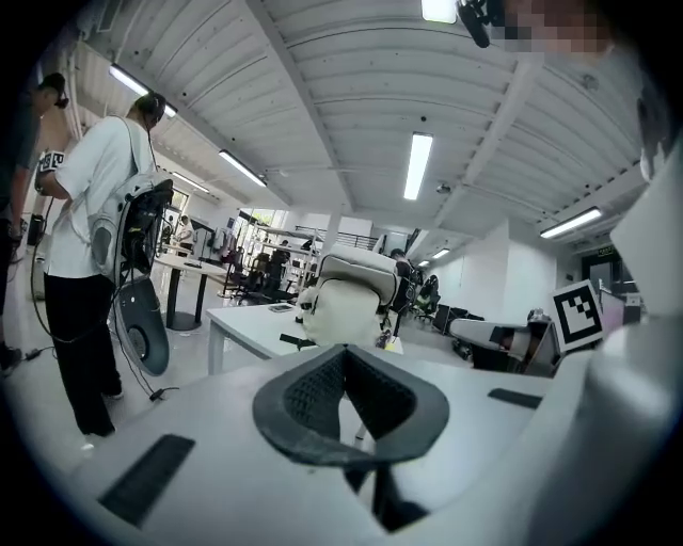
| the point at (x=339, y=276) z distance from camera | 61.9 centimeters |
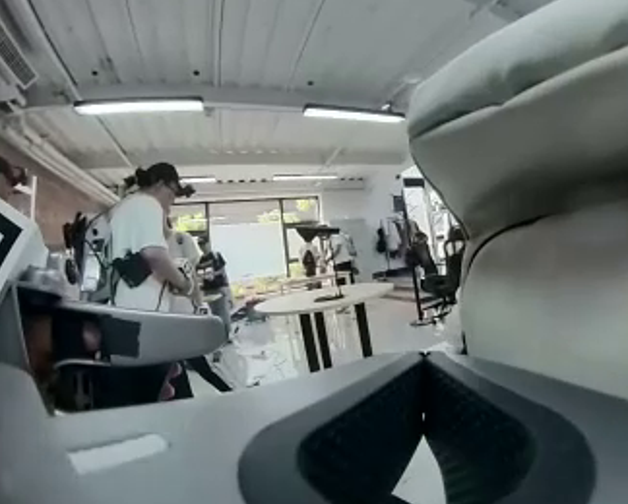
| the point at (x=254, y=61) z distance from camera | 249.9 centimeters |
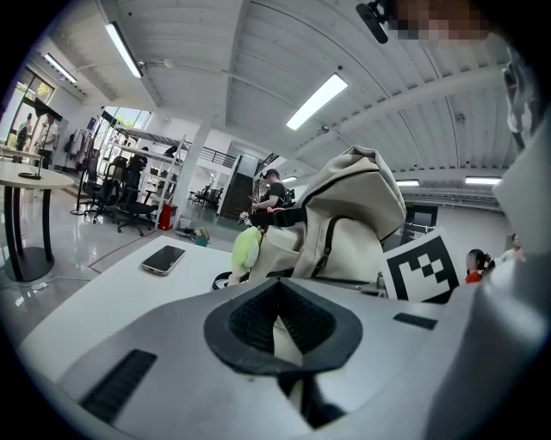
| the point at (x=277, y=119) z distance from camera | 234.3 centimeters |
